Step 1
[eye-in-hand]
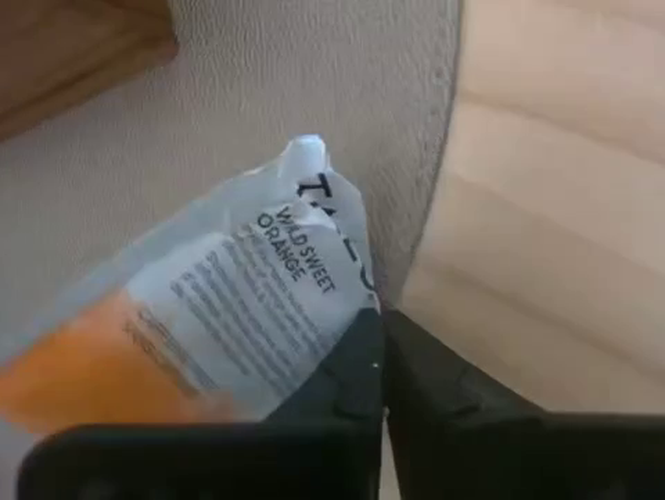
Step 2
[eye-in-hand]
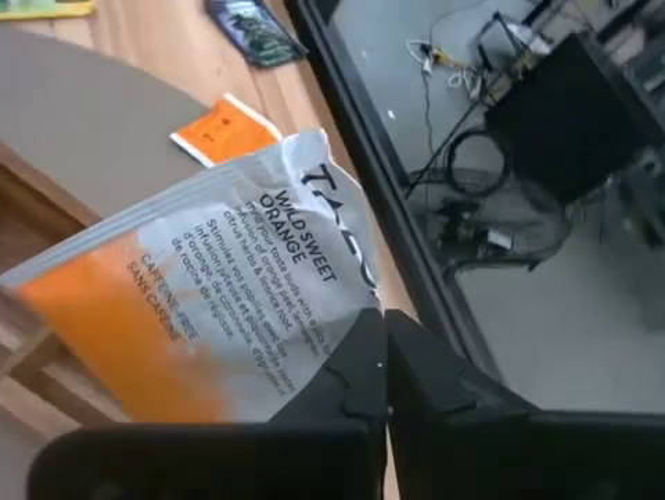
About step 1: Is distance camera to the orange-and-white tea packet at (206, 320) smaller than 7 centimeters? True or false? False
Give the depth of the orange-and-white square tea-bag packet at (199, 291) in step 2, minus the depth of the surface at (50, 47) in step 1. -2.0 centimeters
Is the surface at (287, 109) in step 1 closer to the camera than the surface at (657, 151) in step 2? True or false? True
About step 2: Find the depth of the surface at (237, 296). 10.2 centimeters
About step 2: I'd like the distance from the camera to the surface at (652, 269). 246.6 centimeters
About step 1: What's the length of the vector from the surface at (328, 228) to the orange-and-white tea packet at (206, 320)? 3.4 centimeters
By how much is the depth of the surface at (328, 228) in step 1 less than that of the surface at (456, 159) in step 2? 185.5 centimeters
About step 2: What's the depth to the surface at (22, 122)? 25.4 centimeters
